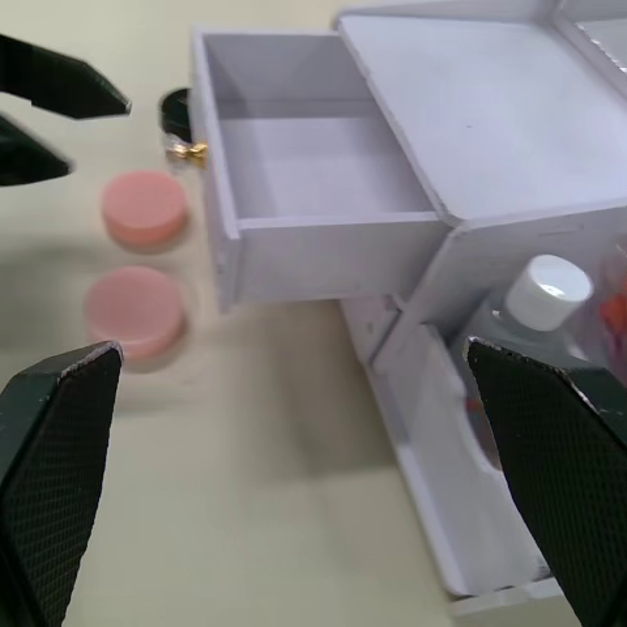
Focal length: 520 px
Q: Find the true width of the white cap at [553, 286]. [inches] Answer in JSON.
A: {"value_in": 1.1}
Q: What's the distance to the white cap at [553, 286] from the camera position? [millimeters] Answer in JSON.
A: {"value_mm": 186}
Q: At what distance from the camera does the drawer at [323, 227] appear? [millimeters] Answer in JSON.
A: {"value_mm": 186}
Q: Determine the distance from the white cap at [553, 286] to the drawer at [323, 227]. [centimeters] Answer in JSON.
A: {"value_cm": 8.7}
